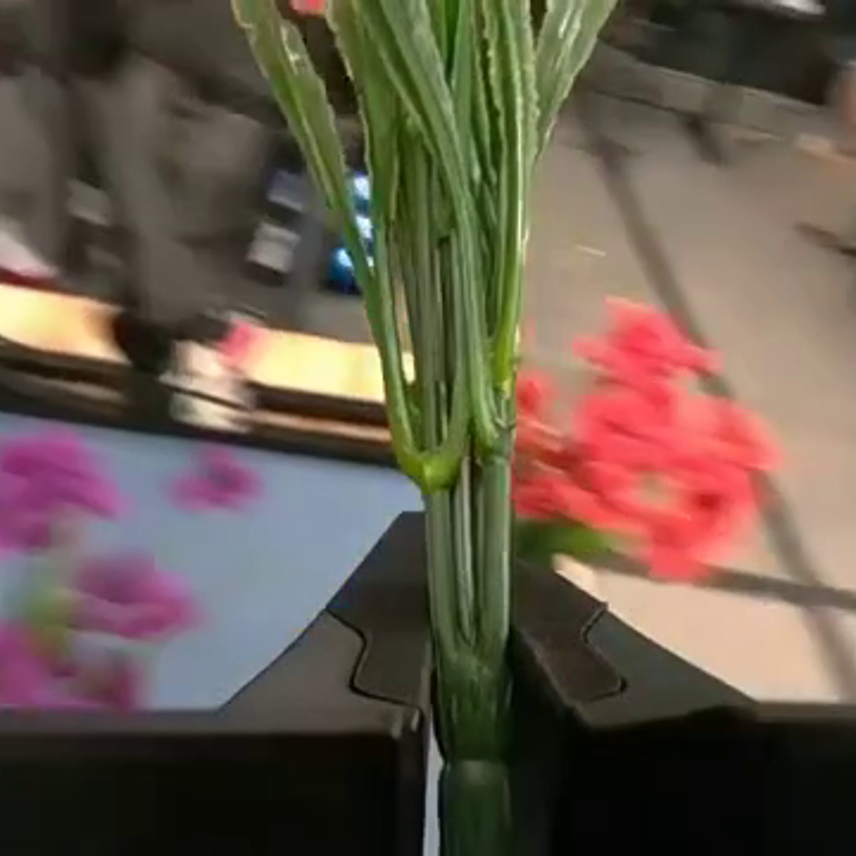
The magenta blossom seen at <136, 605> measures 3.3 in across.
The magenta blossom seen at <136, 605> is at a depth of 22.8 in.
